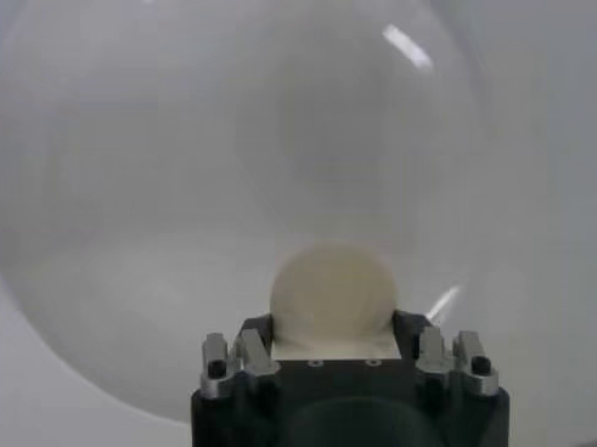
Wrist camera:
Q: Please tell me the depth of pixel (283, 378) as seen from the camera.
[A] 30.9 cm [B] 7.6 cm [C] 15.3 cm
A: [C] 15.3 cm
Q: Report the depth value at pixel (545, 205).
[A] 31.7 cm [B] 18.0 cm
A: [A] 31.7 cm
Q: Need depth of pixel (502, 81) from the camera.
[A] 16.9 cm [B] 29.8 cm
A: [B] 29.8 cm
